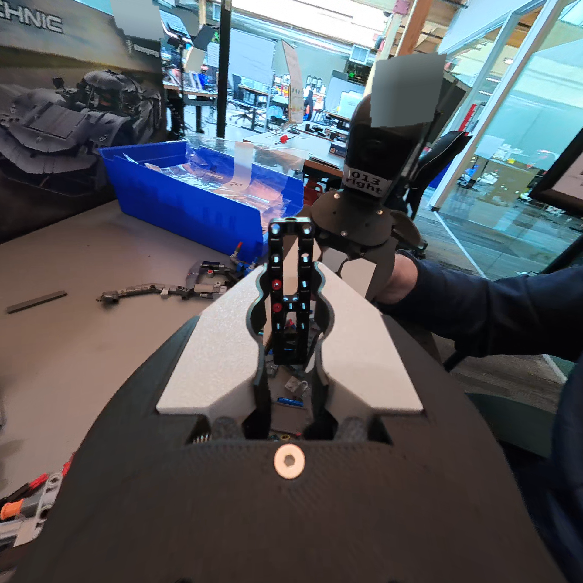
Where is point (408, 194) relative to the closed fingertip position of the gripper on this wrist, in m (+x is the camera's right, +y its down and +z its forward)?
(0.910, -0.739, 1.745)

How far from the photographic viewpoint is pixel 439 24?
15.742ft

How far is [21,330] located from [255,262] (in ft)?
0.855

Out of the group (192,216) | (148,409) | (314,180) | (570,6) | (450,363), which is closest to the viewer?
(148,409)

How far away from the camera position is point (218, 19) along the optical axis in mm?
4917

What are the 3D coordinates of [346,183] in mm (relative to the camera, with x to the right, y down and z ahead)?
(49, -95, 216)

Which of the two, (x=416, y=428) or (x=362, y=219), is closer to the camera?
(x=416, y=428)

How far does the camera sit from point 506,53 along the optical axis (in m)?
3.464

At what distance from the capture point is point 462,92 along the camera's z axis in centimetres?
131.1

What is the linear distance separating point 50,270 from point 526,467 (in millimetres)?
647

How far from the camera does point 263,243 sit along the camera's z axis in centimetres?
37.4

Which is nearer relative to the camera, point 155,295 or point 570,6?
point 155,295

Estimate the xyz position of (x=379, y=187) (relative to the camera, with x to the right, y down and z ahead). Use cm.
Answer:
(7.2, -8.5, 19.9)

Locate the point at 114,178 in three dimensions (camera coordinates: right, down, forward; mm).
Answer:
(-287, -184, 398)

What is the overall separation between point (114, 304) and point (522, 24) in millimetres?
5781

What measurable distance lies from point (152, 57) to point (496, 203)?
15.300 feet

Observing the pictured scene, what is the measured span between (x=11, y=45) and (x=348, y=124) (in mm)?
5581

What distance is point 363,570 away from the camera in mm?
37

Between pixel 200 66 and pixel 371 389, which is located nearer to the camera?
pixel 371 389

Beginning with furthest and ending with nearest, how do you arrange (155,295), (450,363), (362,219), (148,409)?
(450,363)
(155,295)
(362,219)
(148,409)

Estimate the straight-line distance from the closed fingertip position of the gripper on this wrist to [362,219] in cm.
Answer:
9.9

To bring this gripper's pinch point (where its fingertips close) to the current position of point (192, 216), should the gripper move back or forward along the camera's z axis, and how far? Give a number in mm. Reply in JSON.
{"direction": "forward", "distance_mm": 238}

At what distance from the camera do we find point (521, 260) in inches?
117.70

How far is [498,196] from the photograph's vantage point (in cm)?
359.7

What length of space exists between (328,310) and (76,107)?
501 millimetres

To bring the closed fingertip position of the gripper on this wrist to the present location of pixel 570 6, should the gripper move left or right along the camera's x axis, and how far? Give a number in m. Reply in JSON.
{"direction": "right", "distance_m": 3.013}

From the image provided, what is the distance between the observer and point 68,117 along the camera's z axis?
351mm
